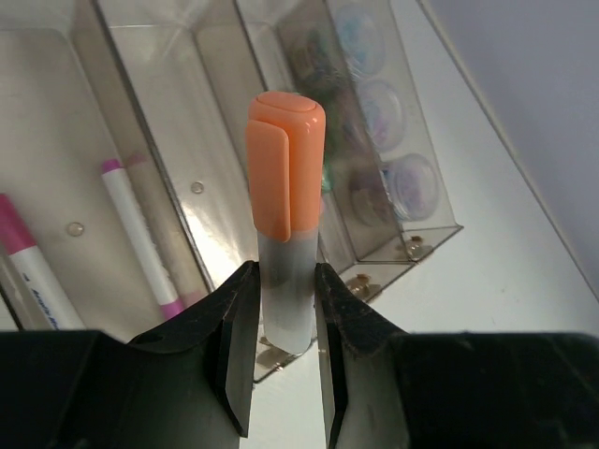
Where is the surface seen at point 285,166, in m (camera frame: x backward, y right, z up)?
(-0.106, -0.005, 0.018)

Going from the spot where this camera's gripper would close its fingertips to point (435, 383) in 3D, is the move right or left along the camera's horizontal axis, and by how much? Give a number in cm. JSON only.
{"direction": "right", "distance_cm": 1.7}

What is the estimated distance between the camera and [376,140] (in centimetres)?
29.9

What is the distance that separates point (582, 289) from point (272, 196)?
806 millimetres

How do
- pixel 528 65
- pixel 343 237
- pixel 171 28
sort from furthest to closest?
1. pixel 528 65
2. pixel 343 237
3. pixel 171 28

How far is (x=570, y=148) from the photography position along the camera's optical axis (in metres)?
0.549

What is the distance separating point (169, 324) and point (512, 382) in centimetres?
7.3

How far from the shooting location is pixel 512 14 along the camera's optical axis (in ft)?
1.460

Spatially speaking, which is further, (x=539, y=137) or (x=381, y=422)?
(x=539, y=137)

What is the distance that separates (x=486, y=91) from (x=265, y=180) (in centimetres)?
54.5

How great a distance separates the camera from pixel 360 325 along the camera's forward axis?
3.24 inches

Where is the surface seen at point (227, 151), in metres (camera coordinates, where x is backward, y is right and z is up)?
(-0.266, -0.054, 0.057)

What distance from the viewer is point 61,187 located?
0.664 feet

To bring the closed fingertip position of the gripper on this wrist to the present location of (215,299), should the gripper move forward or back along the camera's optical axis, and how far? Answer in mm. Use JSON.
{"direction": "back", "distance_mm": 49}

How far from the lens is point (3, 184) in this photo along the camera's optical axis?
0.187m

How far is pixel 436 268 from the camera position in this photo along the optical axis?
16.19 inches

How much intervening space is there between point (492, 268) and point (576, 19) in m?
0.310

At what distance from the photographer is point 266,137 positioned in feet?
0.335

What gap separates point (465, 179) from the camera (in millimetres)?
468

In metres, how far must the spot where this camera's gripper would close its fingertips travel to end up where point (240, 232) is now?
0.125

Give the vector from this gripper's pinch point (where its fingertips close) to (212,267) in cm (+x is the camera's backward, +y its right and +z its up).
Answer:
(-10.3, -5.6, -1.0)

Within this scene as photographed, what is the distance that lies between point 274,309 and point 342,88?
19.6cm

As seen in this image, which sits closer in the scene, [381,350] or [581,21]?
[381,350]

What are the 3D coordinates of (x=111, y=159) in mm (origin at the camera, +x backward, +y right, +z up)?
(-216, -113, 42)

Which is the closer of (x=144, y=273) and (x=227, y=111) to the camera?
(x=144, y=273)

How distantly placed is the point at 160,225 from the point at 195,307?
128 mm

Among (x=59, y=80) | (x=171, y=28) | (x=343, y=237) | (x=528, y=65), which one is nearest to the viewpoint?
(x=59, y=80)
